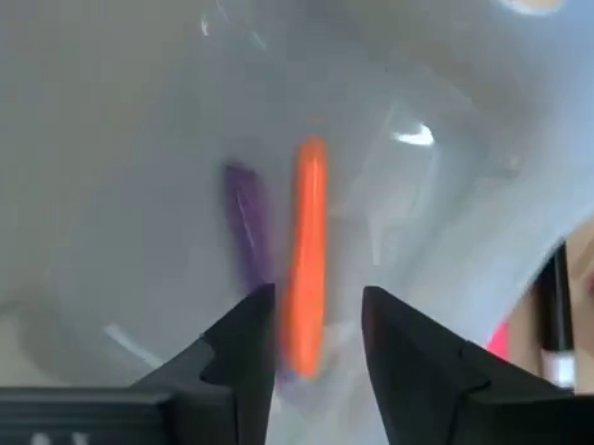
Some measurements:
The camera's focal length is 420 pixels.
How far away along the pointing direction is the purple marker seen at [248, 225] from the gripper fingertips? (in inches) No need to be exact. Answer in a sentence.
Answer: The forward distance from the fingertips along the gripper's axis to the purple marker seen at [248, 225] is 2 in.
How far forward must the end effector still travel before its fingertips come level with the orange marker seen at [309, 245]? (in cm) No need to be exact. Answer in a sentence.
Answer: Along the tool axis, the orange marker seen at [309, 245] sits beyond the tool tip by 4 cm.
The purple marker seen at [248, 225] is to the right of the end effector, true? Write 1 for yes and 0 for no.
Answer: 0
